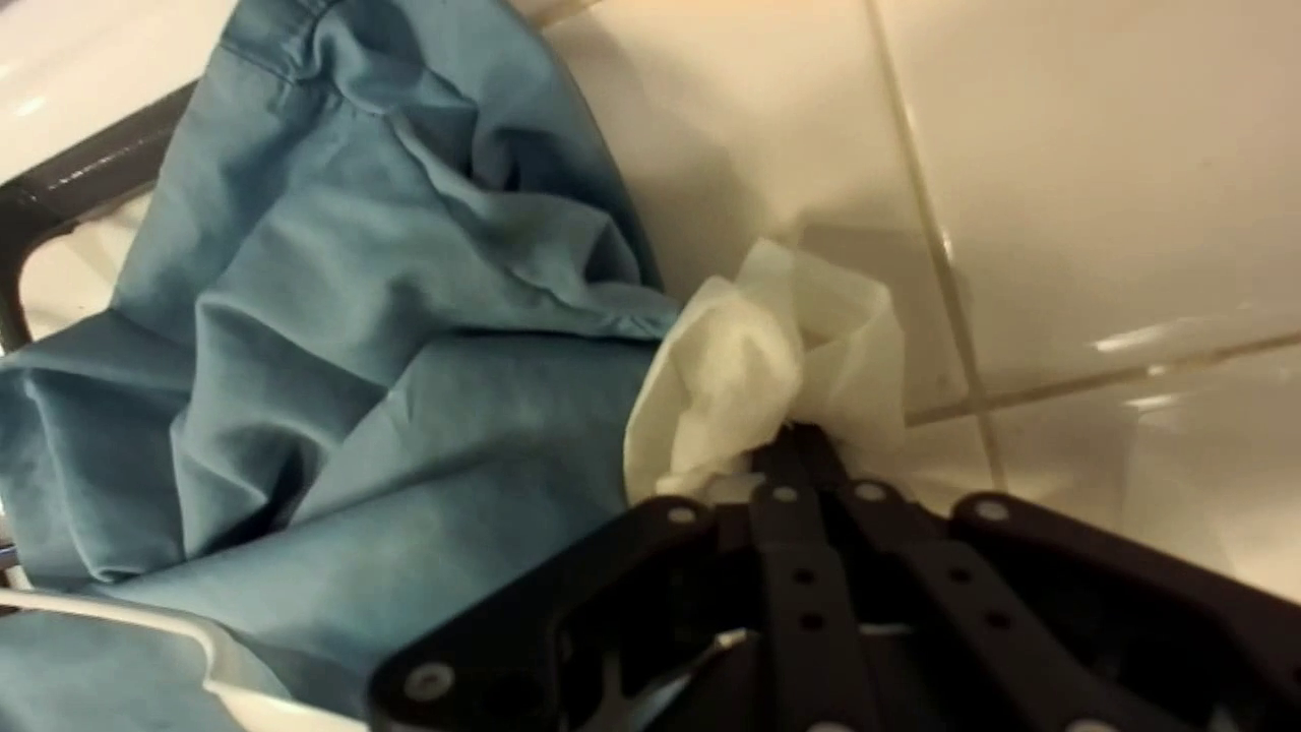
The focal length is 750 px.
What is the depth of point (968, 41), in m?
0.148
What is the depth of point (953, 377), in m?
0.159
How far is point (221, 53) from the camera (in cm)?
17.8
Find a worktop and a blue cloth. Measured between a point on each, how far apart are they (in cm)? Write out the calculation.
Worktop: at (1078, 172), depth ≈ 14.5 cm
Blue cloth: at (395, 337), depth ≈ 14.7 cm
Gap across the image ≈ 13.7 cm
Depth gap = 14.7 − 14.5 = 0.2 cm
Distance = √(gap across the image² + depth gap²) = √(13.7² + 0.2²) = 13.7 cm
